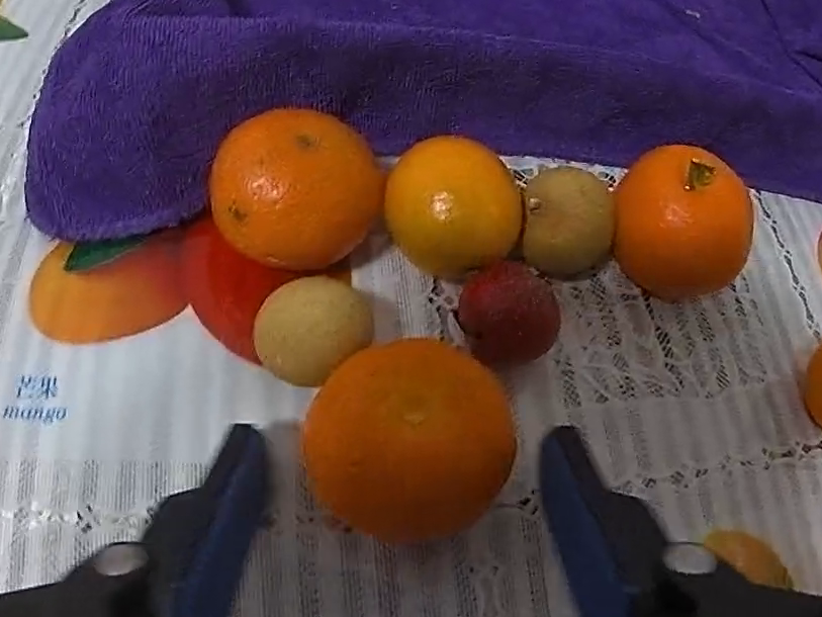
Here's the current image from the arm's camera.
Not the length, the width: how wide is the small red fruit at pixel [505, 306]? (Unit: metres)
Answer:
0.022 m
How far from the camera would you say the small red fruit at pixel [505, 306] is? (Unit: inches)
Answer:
5.3 in
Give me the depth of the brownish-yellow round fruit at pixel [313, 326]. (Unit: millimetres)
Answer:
126 mm
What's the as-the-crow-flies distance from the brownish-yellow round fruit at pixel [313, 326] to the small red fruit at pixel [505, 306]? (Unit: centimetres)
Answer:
4.1 cm
